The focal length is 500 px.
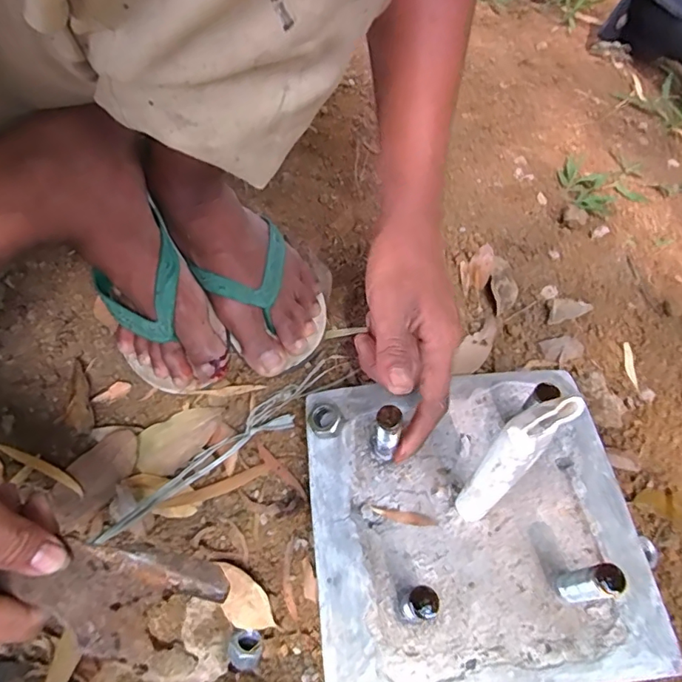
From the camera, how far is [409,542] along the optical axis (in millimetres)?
327

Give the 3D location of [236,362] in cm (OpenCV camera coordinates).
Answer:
(-9.5, 1.9, 45.7)

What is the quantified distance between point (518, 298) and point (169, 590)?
1.294 ft

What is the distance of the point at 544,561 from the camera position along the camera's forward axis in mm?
318

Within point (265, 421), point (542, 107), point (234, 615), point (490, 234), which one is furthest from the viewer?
point (542, 107)

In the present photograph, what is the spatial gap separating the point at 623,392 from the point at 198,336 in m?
0.39

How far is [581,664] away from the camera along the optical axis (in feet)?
0.95

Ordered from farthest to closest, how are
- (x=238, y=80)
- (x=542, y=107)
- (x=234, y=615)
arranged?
1. (x=542, y=107)
2. (x=234, y=615)
3. (x=238, y=80)

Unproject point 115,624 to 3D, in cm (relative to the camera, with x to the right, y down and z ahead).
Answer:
(-11.2, 14.0, 25.0)

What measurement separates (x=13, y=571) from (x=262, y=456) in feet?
0.60

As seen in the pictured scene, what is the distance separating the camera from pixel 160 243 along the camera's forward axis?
0.41m

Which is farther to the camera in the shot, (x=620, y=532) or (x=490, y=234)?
(x=490, y=234)

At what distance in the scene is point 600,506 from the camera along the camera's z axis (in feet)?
1.09

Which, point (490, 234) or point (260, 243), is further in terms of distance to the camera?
point (490, 234)

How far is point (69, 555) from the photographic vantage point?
0.27 meters

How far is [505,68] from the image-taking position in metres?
0.68

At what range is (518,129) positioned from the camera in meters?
0.63

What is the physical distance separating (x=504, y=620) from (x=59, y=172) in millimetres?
423

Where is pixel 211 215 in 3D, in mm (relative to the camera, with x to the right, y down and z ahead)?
(-114, -110, 441)

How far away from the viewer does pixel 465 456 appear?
35.2 centimetres

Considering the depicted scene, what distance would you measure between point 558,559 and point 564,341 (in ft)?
0.72

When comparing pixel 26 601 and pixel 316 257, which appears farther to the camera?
pixel 316 257

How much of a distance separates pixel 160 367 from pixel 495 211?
0.38 metres
